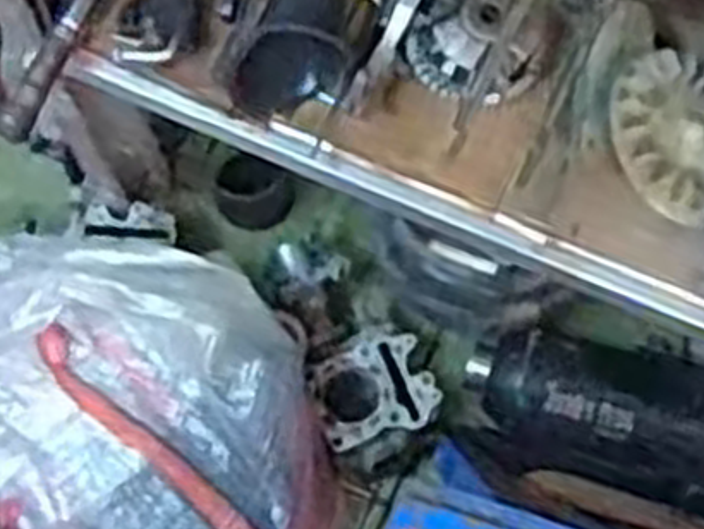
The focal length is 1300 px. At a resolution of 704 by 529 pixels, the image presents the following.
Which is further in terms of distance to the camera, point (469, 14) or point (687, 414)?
point (687, 414)

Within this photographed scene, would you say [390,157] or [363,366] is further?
[363,366]

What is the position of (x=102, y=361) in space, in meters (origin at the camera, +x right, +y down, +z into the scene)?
(-0.234, 0.091, 1.212)

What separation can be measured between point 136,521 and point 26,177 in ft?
1.528

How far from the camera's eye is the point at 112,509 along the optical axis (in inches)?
46.56

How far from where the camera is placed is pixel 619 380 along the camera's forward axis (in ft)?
4.171

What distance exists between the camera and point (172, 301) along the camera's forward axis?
1142 mm

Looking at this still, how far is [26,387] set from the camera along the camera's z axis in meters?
1.212

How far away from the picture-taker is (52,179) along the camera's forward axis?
4.789 feet

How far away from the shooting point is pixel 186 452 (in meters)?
1.191

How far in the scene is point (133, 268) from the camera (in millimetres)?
1148

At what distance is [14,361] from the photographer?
1219mm

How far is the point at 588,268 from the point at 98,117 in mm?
599

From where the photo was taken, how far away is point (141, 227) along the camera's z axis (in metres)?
1.337

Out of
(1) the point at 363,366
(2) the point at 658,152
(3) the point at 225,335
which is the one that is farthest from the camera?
(1) the point at 363,366

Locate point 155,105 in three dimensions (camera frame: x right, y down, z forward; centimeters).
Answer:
(-14.6, -11.8, 96.2)

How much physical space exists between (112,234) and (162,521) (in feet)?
1.015

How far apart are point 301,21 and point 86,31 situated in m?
0.181

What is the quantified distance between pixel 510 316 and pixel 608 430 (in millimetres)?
145

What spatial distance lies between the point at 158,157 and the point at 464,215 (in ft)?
1.779

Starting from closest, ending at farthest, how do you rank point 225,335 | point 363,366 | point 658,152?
point 658,152
point 225,335
point 363,366

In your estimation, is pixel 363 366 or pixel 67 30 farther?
pixel 363 366

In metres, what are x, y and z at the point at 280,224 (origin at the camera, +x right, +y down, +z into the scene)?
(-0.079, -0.045, 1.447)
